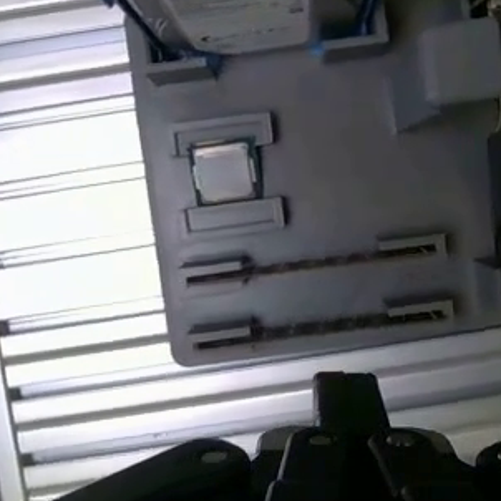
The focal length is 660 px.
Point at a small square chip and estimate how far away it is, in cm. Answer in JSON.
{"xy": [219, 168], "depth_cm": 36.1}
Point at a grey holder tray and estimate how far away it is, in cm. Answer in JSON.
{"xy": [432, 208], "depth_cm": 37.2}
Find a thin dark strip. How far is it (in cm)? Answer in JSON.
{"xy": [317, 262], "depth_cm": 37.2}
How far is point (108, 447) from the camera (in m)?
0.386
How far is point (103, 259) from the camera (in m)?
0.379
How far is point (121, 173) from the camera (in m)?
0.376
